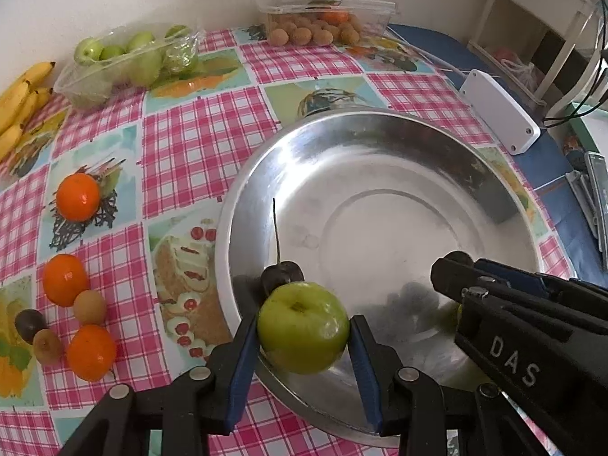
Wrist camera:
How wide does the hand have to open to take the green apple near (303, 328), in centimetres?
3.5cm
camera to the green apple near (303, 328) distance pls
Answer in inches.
3.8in
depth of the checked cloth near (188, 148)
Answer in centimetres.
20.8cm
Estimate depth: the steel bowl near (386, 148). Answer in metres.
0.209m
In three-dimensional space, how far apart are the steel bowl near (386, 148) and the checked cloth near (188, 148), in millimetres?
165mm
